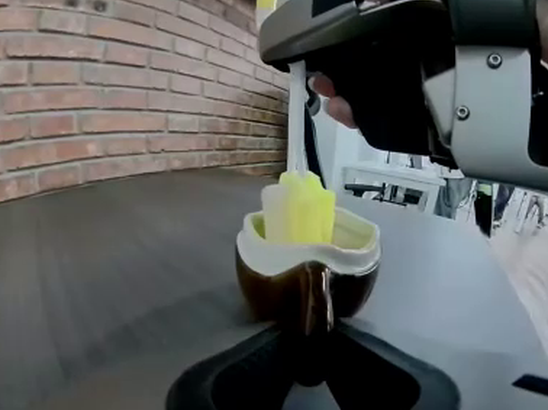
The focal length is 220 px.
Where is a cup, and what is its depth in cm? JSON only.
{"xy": [287, 291], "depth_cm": 9.3}
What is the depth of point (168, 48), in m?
0.479
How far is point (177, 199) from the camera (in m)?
0.379
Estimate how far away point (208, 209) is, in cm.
34.6
